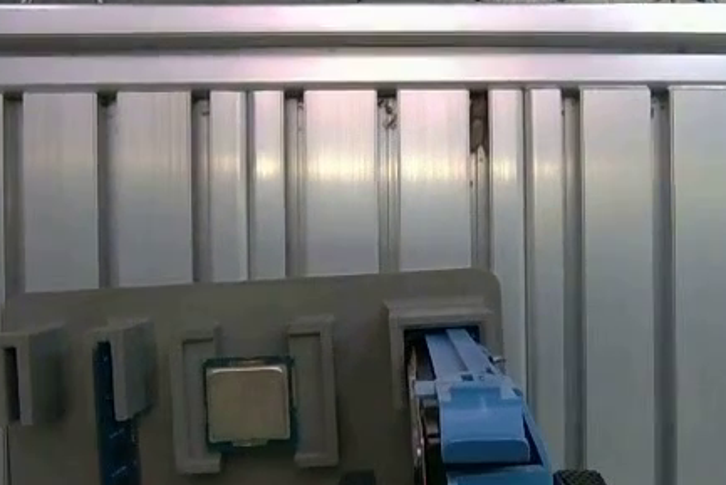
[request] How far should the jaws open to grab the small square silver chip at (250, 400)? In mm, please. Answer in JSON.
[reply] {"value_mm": 33}
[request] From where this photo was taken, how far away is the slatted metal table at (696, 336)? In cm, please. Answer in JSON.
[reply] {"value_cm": 29.2}
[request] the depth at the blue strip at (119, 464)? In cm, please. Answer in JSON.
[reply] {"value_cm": 25.9}
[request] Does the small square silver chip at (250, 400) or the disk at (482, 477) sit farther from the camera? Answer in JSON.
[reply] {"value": "small square silver chip"}
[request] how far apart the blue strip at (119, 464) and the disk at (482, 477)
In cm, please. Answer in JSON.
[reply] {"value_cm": 19.0}
